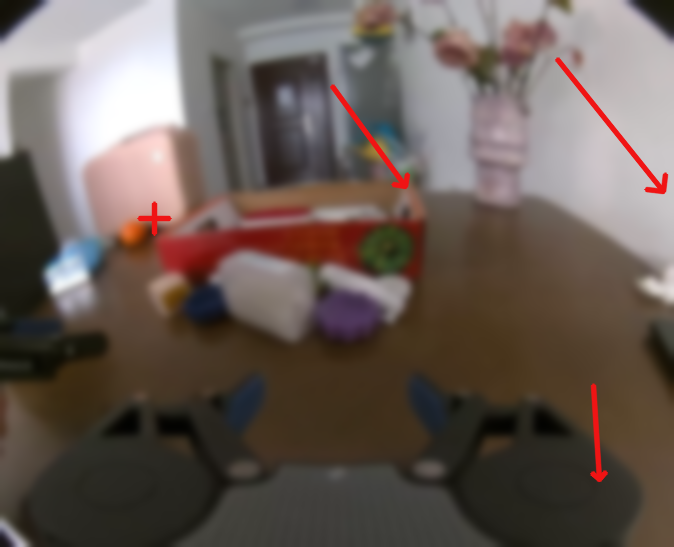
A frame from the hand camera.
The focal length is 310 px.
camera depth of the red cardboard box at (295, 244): 328 millimeters
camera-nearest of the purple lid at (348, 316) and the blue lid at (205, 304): the purple lid
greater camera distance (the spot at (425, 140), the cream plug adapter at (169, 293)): the spot at (425, 140)
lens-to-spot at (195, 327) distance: 297 millimeters
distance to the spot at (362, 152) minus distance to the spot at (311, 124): -1566 millimeters
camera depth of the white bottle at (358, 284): 291 millimeters
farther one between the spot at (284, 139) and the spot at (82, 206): the spot at (284, 139)
